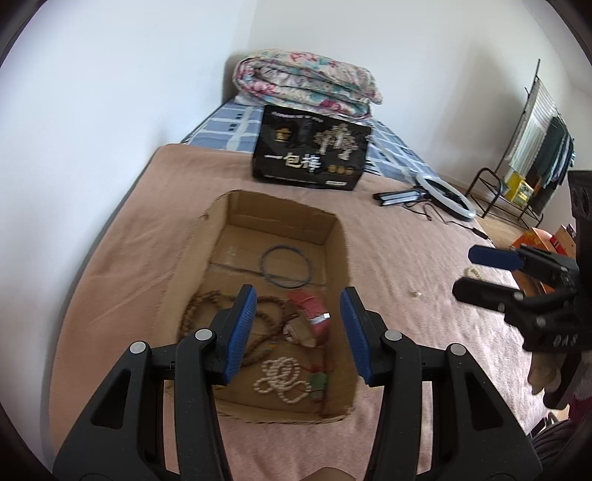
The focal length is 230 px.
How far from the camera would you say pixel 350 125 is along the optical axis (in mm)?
415

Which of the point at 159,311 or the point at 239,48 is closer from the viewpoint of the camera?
the point at 159,311

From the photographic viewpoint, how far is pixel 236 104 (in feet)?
3.133

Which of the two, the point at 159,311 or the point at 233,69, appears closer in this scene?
the point at 159,311

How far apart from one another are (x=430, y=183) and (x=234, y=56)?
1.111 meters

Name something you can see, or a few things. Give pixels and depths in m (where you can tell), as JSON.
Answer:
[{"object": "red watch", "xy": [315, 315], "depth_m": 0.202}, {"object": "metal rack", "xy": [497, 194]}, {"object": "dark ring bangle", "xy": [285, 266]}, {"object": "black gift box", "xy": [310, 155], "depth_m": 0.436}, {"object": "open cardboard box", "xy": [335, 236], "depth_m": 0.314}, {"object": "green pendant", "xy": [319, 381], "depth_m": 0.197}]

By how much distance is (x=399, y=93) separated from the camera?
4.388ft

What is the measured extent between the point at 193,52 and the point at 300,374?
0.763 metres

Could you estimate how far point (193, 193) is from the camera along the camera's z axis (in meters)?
0.378

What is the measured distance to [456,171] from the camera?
1800 millimetres

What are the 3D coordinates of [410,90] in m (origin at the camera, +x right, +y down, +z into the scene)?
(0.854, -1.072, 1.315)

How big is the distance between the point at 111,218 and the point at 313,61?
3.345ft

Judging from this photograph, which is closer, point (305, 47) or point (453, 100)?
point (305, 47)

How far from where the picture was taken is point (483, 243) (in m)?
0.511

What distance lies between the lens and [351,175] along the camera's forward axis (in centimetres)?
47.6

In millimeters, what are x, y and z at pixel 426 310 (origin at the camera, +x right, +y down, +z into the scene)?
(202, 120, 300)

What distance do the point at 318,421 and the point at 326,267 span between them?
0.687 feet

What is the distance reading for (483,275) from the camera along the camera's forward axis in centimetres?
40.0
